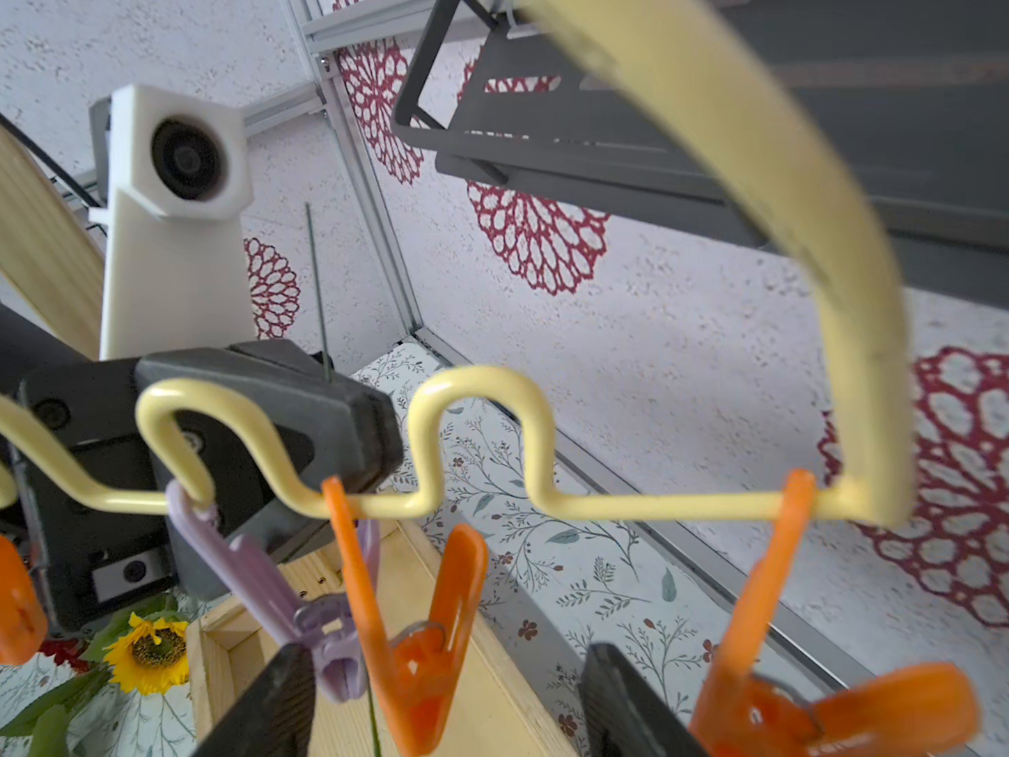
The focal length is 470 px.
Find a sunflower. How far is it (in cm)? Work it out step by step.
Position in the image: (148, 656)
Endpoints: (146, 620), (146, 694)
Apparent span = 694 - 620 = 74 px
True span ≈ 7.7 cm
Distance from the camera = focal length · true span / apparent span = 470 · 7.7 / 74 = 48.9 cm
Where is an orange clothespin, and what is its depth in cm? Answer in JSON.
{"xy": [408, 685], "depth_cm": 10.0}
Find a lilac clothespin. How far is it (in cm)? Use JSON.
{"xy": [292, 613], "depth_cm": 11.6}
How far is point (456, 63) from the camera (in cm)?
42.8
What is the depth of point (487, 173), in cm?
27.0
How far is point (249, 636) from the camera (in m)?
0.481
